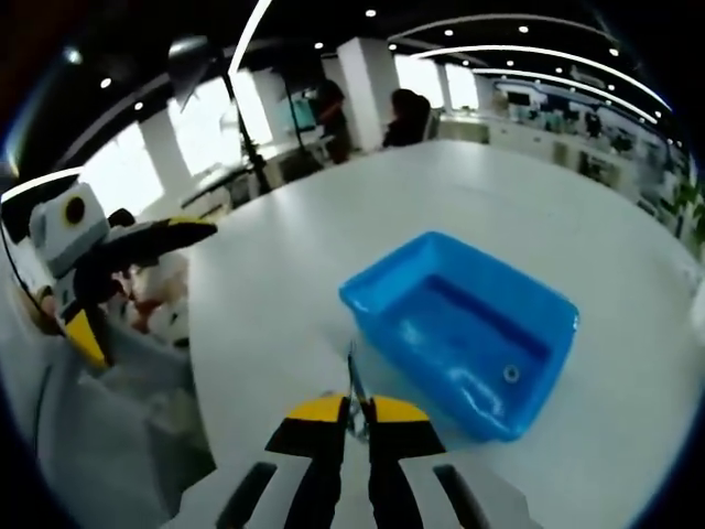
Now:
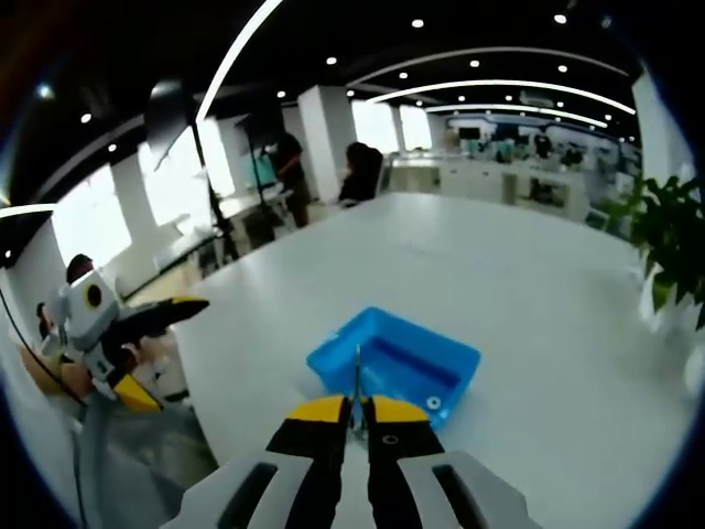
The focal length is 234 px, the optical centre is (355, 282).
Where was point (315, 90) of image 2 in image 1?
[355, 41]
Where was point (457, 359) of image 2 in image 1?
[543, 315]
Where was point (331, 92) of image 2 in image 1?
[371, 43]
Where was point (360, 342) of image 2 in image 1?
[414, 279]
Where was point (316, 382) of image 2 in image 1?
[351, 325]
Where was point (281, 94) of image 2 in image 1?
[319, 45]
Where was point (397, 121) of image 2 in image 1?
[442, 79]
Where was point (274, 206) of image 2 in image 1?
[314, 152]
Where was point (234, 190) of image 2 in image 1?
[271, 137]
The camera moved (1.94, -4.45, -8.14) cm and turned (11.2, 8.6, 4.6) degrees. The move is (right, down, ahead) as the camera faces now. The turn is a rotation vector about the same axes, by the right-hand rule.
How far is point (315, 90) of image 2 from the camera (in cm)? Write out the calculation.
Match in image 1: (355, 41)
Lens distortion: too large to triangulate
Depth by eye ≈ 272.0 cm
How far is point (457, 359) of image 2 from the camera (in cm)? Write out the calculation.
Match in image 1: (543, 315)
Lens distortion: too large to triangulate
Depth by eye ≈ 24.8 cm
